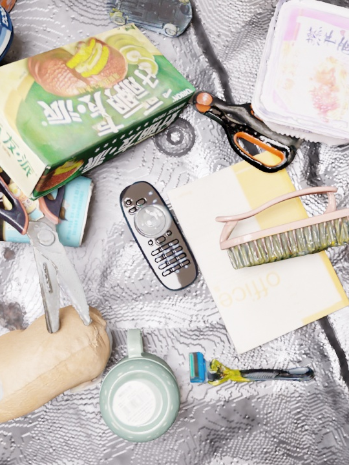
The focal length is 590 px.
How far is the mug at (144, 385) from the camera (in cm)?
62.4
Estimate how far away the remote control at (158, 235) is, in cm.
68.7
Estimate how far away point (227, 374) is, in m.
0.657
